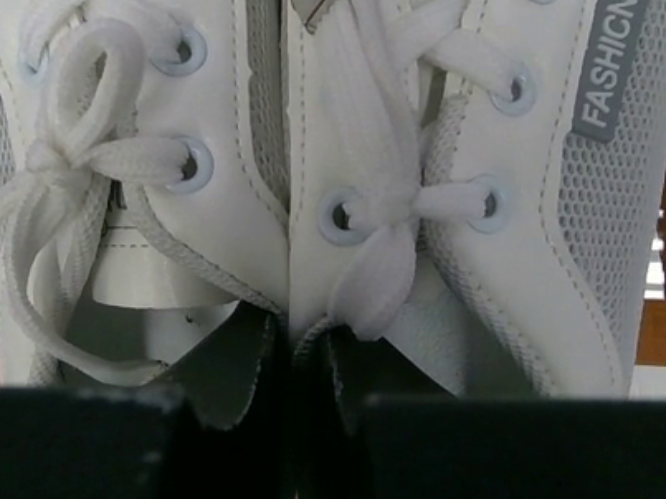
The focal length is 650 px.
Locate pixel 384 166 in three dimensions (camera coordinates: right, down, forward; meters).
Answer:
(0.008, -0.013, 0.102)

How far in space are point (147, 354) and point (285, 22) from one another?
0.215 feet

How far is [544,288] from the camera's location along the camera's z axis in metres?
0.109

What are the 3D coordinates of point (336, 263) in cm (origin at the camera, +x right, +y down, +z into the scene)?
(0.0, 0.2, 10.5)

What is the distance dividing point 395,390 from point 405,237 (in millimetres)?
31

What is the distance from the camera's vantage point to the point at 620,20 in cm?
10.7

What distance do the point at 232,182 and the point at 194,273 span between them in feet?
0.059

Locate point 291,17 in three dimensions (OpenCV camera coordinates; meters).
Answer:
(-0.007, -0.038, 0.104)

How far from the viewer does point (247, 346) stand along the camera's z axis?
0.095 metres

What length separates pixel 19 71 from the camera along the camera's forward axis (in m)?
0.109

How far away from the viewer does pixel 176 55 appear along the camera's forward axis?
10.4 cm

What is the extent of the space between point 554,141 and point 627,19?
0.081 feet

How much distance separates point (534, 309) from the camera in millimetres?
109

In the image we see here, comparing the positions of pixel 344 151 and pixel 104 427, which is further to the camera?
pixel 344 151

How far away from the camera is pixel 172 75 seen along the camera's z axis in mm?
104

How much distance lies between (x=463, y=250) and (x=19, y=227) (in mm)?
74

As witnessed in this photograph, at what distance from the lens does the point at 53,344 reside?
11.0cm

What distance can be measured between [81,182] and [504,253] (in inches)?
2.78

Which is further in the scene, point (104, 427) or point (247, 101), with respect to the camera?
point (247, 101)

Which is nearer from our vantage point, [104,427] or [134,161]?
[104,427]

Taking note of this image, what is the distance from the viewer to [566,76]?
0.106 meters
